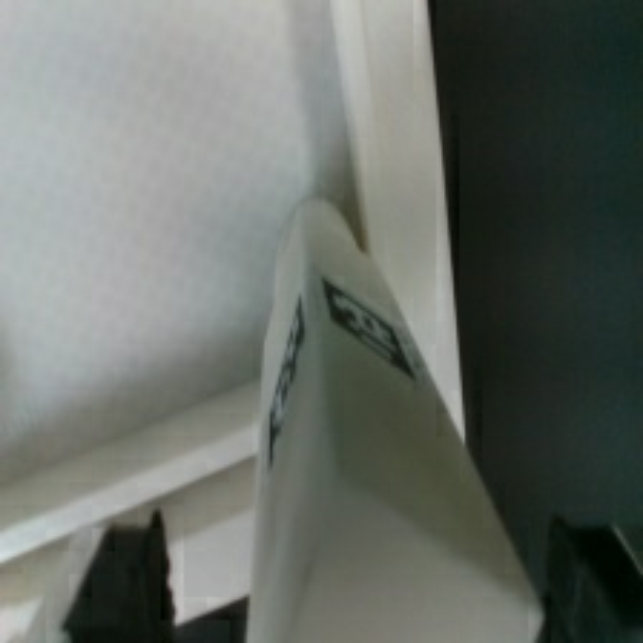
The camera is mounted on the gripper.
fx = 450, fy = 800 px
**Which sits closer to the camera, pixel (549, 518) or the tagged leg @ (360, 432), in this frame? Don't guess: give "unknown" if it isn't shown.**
the tagged leg @ (360, 432)

